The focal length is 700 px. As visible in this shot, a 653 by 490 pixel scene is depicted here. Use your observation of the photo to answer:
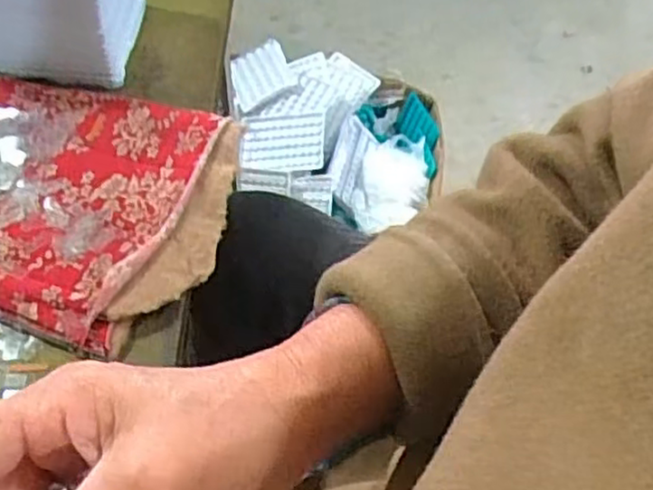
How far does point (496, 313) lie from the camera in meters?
0.273

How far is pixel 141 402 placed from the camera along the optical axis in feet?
0.741

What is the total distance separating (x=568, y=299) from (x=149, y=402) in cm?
13.6

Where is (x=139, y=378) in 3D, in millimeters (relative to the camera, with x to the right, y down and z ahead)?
(-63, 45, 235)

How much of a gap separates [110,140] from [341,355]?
26.9 cm

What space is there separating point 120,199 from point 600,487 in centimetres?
32.7

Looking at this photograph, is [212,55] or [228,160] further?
[212,55]

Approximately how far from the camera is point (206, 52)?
0.518 metres

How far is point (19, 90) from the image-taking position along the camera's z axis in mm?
465

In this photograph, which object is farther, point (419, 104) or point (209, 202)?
point (419, 104)

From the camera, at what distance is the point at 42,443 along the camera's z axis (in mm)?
227

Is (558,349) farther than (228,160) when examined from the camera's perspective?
No

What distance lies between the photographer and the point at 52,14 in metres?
0.447

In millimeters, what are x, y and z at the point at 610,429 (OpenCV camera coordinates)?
(77, 50, 189)

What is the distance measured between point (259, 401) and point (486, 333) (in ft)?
0.306

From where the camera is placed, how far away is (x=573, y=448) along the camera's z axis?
0.660ft

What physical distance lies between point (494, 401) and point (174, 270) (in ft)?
0.748

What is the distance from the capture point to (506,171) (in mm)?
306

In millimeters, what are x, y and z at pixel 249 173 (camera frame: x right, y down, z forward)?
(-105, -97, 943)

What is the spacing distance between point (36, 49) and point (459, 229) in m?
0.335

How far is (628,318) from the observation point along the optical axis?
0.616 feet

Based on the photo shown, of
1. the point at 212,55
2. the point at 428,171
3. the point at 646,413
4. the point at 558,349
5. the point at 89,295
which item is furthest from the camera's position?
the point at 428,171

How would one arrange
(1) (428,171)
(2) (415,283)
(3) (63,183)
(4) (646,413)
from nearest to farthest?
1. (4) (646,413)
2. (2) (415,283)
3. (3) (63,183)
4. (1) (428,171)
